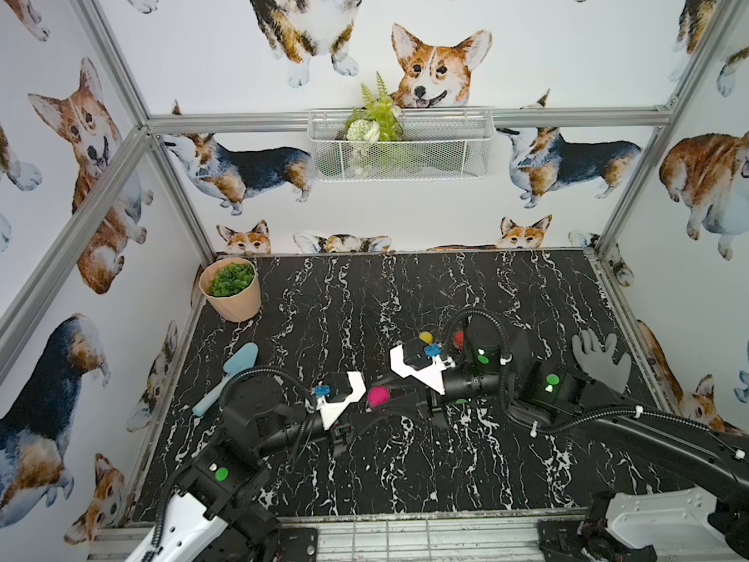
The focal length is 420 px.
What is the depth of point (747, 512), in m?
0.425
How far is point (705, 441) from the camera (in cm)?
44.5
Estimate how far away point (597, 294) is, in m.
1.140
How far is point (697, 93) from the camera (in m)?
0.886
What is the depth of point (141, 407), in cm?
92.8
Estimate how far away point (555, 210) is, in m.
1.183
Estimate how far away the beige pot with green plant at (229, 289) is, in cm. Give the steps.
True span ≈ 17.8 cm
Opposite edges: (224, 255), (234, 323)
Span in pixels = sqrt((234 - 224)^2 + (323 - 255)^2) = 69 px
Depth = focal length * true span / span in pixels = 420 * 17.8 / 69 = 108.3 cm
